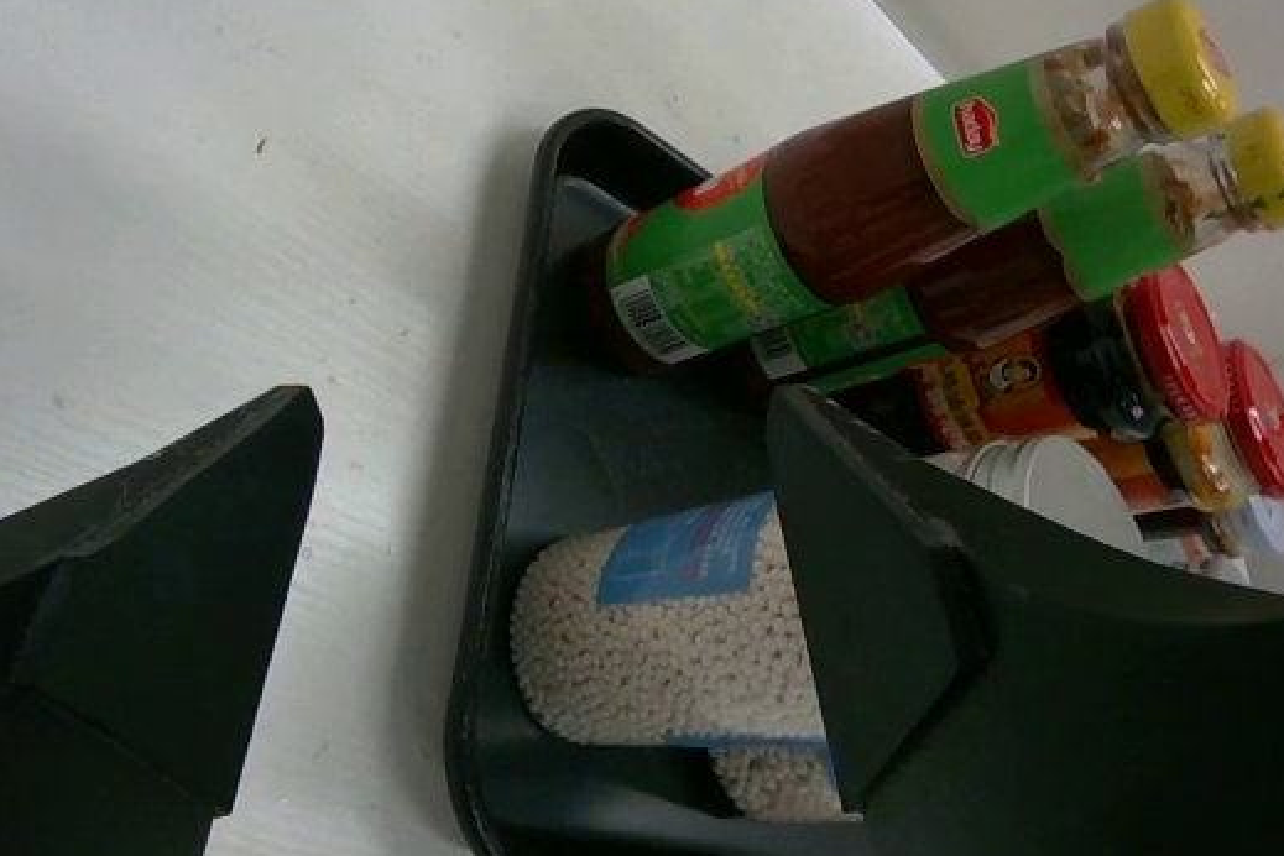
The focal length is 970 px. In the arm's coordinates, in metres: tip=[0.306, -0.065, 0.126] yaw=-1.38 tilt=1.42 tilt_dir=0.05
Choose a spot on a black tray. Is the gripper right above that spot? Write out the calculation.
Black tray: pixel (597, 449)
Where the gripper would land: (218, 542)
Gap right in the image: about 0.120 m
Gap up in the image: about 0.049 m
Image right, in the arm's axes = (cos(yaw), sin(yaw)) = (cos(-1.38), sin(-1.38)) = (0.190, -0.982)
Image up, in the arm's axes = (-sin(yaw), cos(yaw)) = (0.982, 0.190)
Move = gap right * image right + gap up * image up = 0.120 * (0.190, -0.982) + 0.049 * (0.982, 0.190) = (0.071, -0.109) m
Goal = tip + move = (0.306, -0.065) + (0.071, -0.109) = (0.377, -0.174) m
Distance to move = sqrt(0.071^2 + (-0.109)^2) = 0.130 m
Lined up (within 0.02 m)? 0.130 >= 0.02, so no
